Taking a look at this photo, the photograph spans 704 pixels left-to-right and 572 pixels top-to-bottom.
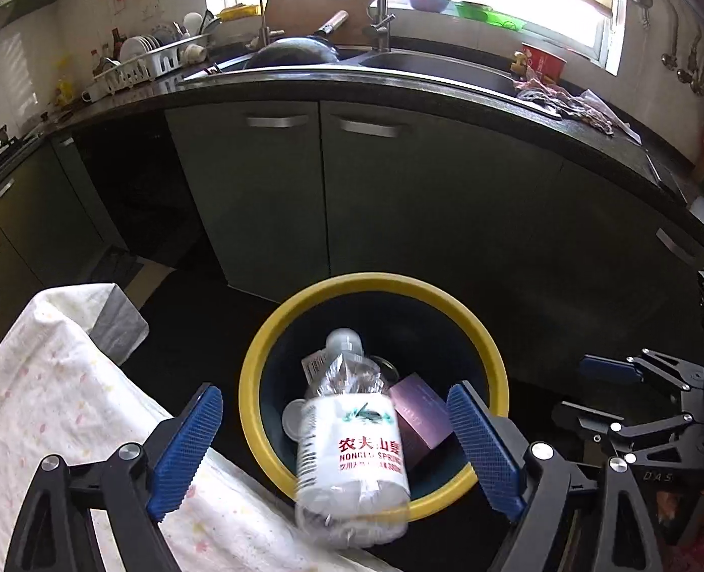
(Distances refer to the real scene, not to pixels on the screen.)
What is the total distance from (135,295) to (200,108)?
94.8 cm

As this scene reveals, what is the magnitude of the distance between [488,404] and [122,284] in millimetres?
1482

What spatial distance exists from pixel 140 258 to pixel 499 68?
161.0cm

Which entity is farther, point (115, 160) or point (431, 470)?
point (115, 160)

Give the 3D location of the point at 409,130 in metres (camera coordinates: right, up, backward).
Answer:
(0.093, 0.243, -0.435)

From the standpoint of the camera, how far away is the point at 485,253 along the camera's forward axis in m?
0.56

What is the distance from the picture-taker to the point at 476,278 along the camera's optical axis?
610 mm

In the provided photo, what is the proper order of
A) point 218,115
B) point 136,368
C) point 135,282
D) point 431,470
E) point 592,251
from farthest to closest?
point 135,282, point 136,368, point 218,115, point 592,251, point 431,470

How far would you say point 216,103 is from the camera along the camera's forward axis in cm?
49.0

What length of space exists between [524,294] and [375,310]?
0.43m

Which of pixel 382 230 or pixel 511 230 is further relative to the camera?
pixel 382 230

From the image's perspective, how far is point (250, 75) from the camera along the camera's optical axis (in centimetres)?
46.6

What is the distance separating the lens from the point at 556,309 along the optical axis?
22.58 inches

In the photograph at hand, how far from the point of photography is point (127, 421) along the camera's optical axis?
16.4cm

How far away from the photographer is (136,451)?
0.06 m

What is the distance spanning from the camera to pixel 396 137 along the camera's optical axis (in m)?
0.45

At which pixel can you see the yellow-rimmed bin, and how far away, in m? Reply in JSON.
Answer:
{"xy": [374, 286], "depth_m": 0.312}

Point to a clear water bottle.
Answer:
(351, 442)

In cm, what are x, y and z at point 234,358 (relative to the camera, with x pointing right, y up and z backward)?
(-37.7, -23.1, -93.0)
